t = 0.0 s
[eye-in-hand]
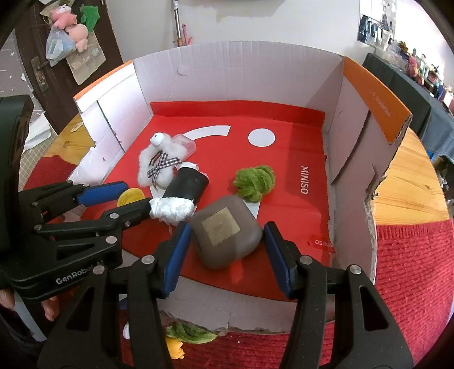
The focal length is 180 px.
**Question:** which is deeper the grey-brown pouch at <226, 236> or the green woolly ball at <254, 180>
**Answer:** green woolly ball

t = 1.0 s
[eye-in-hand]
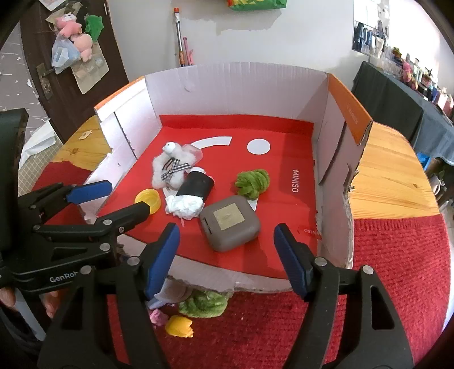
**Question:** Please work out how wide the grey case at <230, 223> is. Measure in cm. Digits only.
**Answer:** 4.7

